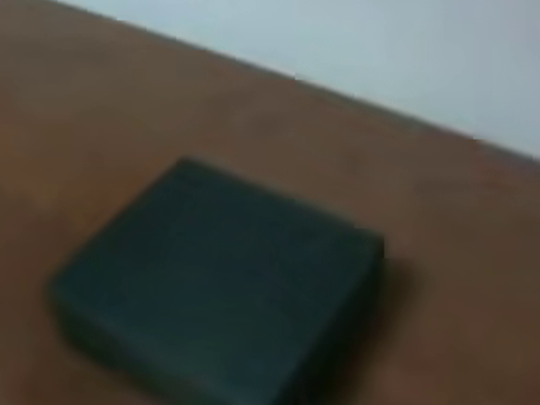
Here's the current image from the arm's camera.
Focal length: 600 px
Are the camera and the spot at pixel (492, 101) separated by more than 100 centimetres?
Nope.
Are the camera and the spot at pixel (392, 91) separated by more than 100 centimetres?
Nope.
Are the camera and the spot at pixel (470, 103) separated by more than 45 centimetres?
Yep.
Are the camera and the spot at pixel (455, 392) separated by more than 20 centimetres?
Yep.
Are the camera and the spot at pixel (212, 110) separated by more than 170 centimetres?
Nope.
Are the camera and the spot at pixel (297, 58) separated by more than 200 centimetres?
Nope.
